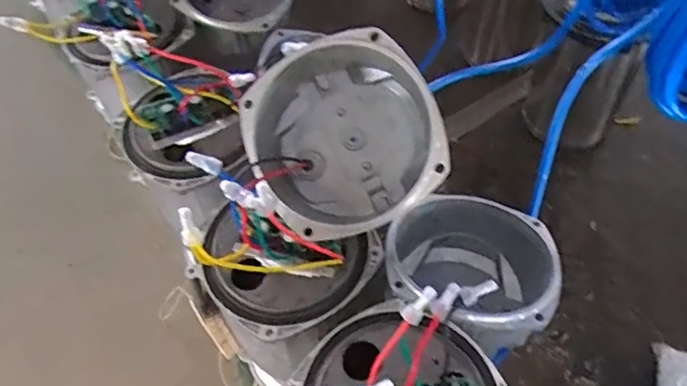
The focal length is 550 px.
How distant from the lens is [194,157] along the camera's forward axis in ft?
1.263

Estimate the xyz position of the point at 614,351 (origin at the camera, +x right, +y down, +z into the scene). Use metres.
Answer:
(0.299, 0.175, 0.607)

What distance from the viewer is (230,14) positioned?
696 mm

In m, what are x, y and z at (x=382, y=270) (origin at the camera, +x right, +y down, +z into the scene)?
(0.029, 0.059, 0.414)

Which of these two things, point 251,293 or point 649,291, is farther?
point 649,291

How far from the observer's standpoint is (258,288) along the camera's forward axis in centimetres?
40.5

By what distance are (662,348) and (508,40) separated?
0.458 m

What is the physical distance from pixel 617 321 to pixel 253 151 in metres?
0.478

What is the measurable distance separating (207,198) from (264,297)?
4.63 inches

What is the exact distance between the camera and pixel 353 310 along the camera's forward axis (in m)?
0.401

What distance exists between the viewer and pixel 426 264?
506 millimetres

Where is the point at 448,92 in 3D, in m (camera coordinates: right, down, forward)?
(0.152, -0.147, 0.798)

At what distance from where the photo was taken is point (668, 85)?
0.419 meters

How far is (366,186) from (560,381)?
33.2 centimetres

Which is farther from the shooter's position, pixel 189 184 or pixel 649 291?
pixel 649 291

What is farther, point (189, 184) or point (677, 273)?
point (677, 273)

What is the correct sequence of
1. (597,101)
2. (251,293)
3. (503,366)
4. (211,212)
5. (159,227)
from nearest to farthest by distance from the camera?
(251,293) < (211,212) < (503,366) < (597,101) < (159,227)

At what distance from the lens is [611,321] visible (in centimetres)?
62.7

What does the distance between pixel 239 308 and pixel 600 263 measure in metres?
0.467

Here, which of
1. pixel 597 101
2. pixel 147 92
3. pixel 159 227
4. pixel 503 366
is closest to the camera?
pixel 147 92

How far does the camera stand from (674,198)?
0.720 m

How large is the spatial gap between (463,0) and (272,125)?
1.998ft

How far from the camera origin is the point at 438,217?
0.493 meters
